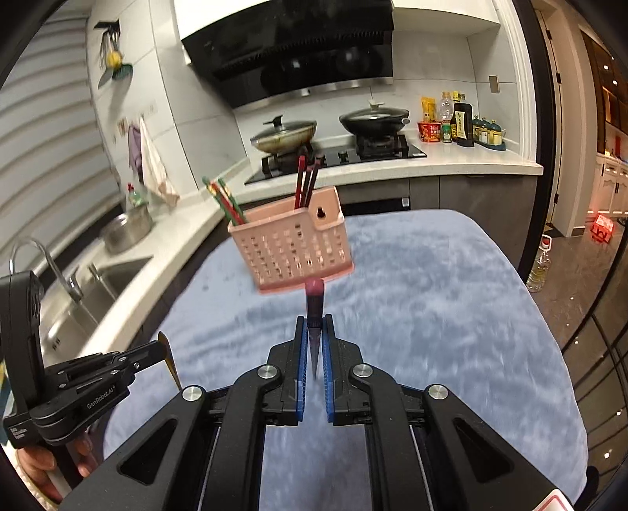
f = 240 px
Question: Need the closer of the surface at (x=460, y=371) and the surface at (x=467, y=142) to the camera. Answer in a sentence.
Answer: The surface at (x=460, y=371) is nearer.

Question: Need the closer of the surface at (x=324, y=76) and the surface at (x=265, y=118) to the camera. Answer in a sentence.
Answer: The surface at (x=324, y=76) is nearer.

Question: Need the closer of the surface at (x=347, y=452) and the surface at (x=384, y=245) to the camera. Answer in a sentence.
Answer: The surface at (x=347, y=452) is nearer.

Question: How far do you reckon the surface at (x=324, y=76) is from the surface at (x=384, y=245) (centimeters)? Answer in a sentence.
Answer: They're about 103.5 centimetres apart.

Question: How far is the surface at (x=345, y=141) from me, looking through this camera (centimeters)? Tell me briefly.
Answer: Close to 123.5 centimetres.

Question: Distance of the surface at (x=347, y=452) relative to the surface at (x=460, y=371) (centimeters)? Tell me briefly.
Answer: Around 16.2 centimetres, point to point.

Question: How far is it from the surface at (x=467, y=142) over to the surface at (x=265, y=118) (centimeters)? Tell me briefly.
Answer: ~109.8 centimetres

